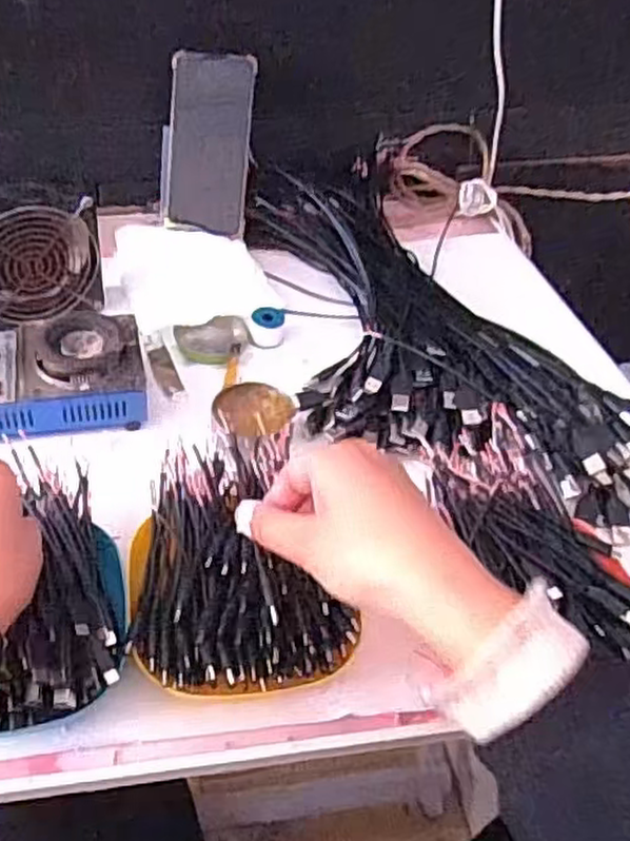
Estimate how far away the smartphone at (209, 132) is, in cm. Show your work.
Edge pixels: (215, 53), (199, 229)
Physical size across the view: about 17.1 cm
Apparent size = sqrt((215 - 199)^2 + (229 - 53)^2) = 177 px
Focal length: about 760 px
Depth = focal length * physical size / apparent size = 760 * 17.1 / 177 = 73.4 cm
